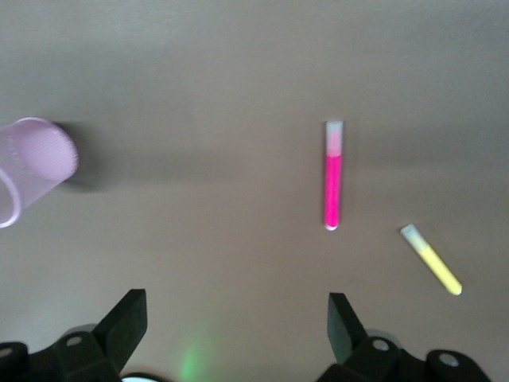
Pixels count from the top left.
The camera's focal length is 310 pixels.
Looking at the image, how far left or right of the fingertips is the yellow marker?
A. 231 millimeters to the left
B. 231 millimeters to the right
=> B.
Looking at the image, how far left or right of the fingertips is the upright pink cup?
A. 217 millimeters to the right
B. 217 millimeters to the left
=> B.
wrist cam: the upright pink cup above or below the jaws' center line, how far
A. 76 millimeters up
B. 76 millimeters down
=> A.
Along the approach axis only, how far from the fingertips to the upright pink cup?
A. 151 millimeters
B. 272 millimeters
=> A.
From the fingertips, how far forward (along the gripper axis) is the yellow marker?
A. 403 millimeters
B. 221 millimeters
=> B.
